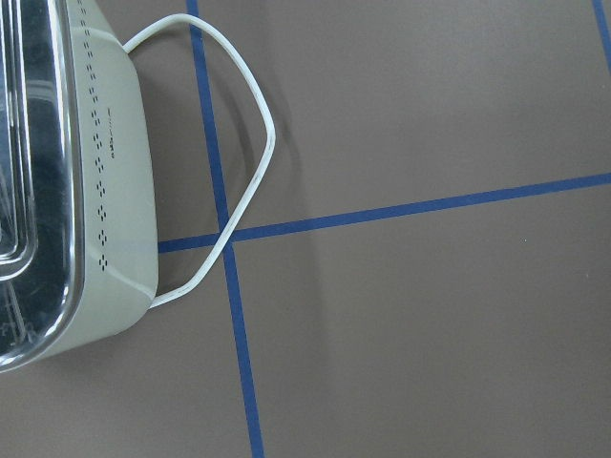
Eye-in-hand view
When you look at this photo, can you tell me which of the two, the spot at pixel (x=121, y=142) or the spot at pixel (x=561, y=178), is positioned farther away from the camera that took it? the spot at pixel (x=561, y=178)
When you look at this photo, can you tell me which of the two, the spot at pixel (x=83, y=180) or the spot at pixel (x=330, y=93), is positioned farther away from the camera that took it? the spot at pixel (x=330, y=93)
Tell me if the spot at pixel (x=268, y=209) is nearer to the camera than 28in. yes
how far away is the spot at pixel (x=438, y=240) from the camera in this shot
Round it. roughly 16in
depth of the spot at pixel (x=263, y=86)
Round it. roughly 16in
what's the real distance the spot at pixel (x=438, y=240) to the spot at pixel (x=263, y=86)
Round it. roughly 8in
